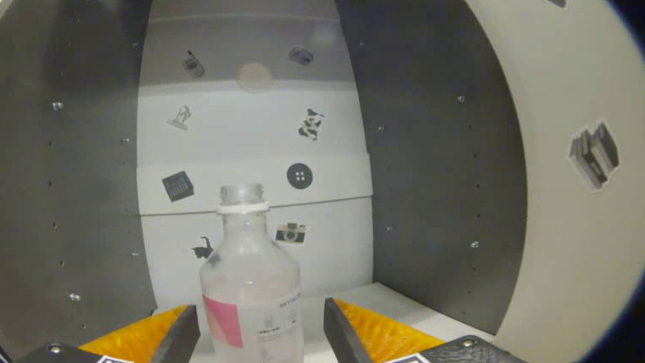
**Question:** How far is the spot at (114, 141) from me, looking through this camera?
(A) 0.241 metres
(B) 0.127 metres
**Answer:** A

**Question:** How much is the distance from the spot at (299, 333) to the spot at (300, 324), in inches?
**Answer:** 0.3 inches.

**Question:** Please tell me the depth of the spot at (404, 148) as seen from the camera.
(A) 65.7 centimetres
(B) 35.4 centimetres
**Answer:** B

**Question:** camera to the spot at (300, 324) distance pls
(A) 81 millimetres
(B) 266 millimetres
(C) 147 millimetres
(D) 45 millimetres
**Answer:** C

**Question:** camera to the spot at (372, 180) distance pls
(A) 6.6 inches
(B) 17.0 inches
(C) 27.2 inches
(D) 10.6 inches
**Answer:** B

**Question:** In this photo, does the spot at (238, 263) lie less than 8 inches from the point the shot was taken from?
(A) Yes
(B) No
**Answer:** A

